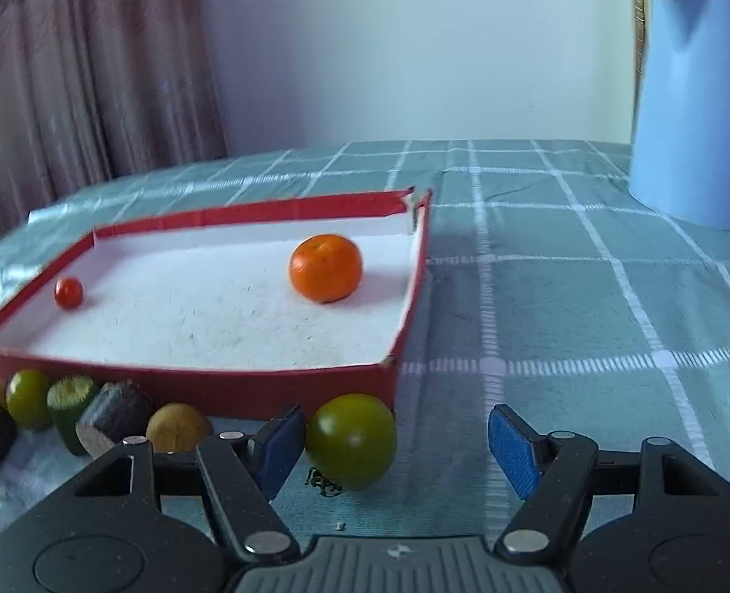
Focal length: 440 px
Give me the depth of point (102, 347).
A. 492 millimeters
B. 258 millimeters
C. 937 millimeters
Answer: B
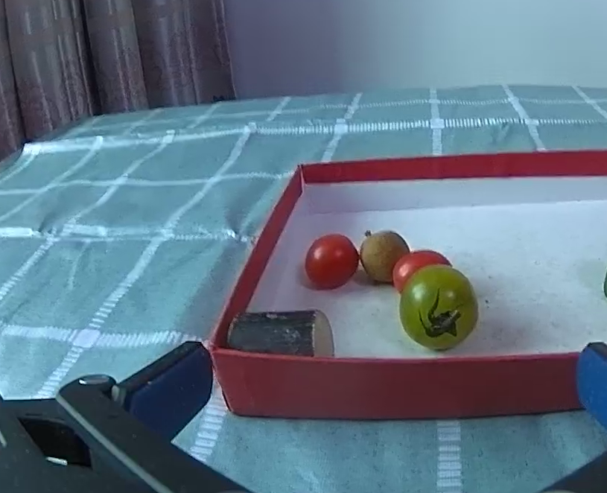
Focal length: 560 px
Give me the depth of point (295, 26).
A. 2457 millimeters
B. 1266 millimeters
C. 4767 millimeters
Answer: B
